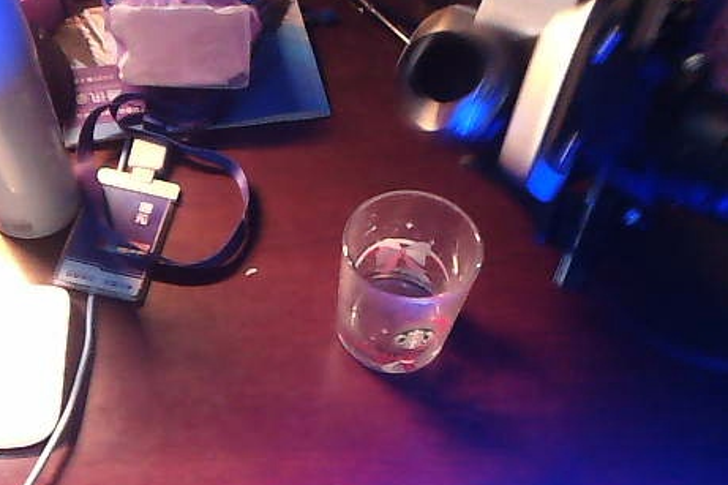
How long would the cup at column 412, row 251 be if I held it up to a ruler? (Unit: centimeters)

11.2 cm

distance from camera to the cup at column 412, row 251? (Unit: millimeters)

442 mm

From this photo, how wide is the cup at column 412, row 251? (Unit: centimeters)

7.3 cm

